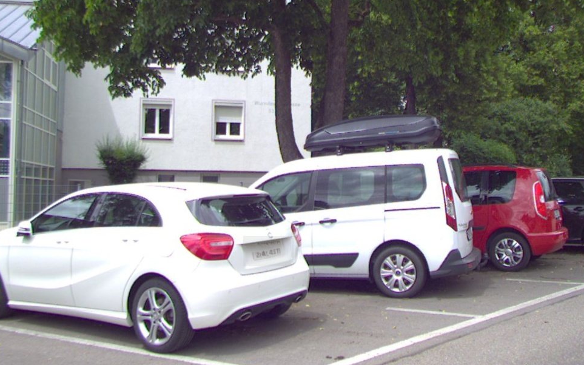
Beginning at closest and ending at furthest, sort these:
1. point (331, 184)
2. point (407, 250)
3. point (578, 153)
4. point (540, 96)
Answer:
1. point (407, 250)
2. point (331, 184)
3. point (540, 96)
4. point (578, 153)

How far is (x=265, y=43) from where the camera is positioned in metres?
15.5

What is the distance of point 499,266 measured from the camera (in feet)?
31.4

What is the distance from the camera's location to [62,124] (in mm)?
22266

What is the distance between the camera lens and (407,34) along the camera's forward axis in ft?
54.0

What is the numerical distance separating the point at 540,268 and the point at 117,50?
319 inches

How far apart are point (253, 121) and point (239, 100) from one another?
0.95 meters

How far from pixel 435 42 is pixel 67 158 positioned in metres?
14.2

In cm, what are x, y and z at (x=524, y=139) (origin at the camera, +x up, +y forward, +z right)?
(215, 3091, 1183)

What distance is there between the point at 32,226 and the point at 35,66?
45.6ft

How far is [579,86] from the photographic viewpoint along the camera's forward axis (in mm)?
33001

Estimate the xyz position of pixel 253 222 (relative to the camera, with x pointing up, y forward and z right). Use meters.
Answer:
(-0.35, 5.46, -0.35)

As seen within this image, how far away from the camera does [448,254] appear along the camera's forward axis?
7251mm

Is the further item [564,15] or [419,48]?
[564,15]

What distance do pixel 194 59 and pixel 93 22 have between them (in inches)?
185

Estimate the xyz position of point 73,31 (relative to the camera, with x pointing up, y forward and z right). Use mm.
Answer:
(2678, 10936, -4037)

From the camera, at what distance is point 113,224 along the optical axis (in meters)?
5.65

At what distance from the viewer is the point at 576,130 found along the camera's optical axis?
33.1m

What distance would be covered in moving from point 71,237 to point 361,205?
3535 mm

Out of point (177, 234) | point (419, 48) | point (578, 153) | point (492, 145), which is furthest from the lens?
point (578, 153)

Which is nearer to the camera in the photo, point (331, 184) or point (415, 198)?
point (415, 198)

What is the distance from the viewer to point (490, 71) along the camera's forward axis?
2388 centimetres

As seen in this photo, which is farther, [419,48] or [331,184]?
[419,48]
